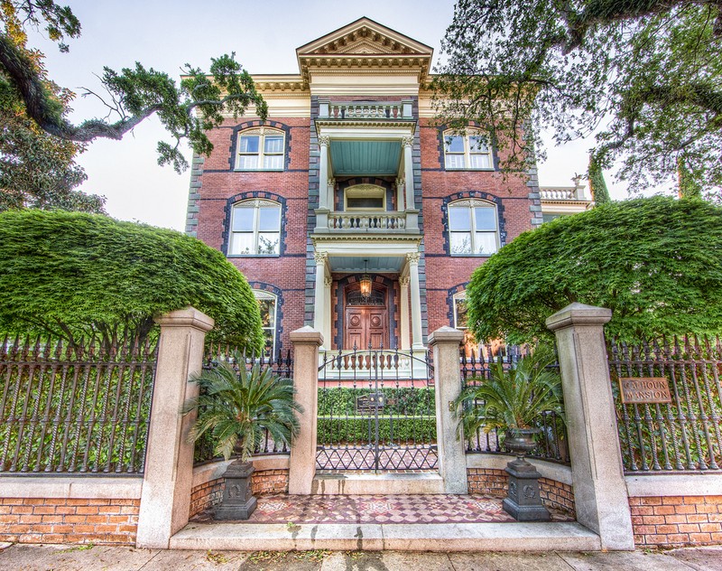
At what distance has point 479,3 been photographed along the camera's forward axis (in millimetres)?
6164

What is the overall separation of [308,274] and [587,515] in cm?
1023

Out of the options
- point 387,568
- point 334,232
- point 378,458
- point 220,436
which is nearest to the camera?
point 387,568

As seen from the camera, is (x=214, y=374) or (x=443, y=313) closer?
(x=214, y=374)

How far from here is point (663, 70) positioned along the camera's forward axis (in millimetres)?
6312

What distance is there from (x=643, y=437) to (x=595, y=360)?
3.49 feet

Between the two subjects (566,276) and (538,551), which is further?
(566,276)

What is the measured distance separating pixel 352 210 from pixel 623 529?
12052mm

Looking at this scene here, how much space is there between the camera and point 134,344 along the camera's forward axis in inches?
155

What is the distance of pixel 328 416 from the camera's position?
696 centimetres

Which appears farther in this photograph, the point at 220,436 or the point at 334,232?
the point at 334,232

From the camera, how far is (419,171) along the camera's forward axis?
13.4 meters

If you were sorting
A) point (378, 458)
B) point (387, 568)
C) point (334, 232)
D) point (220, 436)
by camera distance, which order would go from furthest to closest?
point (334, 232)
point (378, 458)
point (220, 436)
point (387, 568)

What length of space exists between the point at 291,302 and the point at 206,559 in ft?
31.1

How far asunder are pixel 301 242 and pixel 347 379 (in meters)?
5.66

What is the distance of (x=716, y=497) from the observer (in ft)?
11.2

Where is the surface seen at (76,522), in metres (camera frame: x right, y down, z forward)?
(-2.88, 2.40, 3.38)

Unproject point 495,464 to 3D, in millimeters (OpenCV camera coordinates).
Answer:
(1862, 2472, 4605)

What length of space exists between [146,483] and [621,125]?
10.4 metres

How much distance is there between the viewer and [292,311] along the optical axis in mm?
12242

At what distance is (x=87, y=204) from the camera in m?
13.3

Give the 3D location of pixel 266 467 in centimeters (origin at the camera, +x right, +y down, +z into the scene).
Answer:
(-132, 254, 466)

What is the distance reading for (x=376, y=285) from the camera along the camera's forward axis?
1345 cm
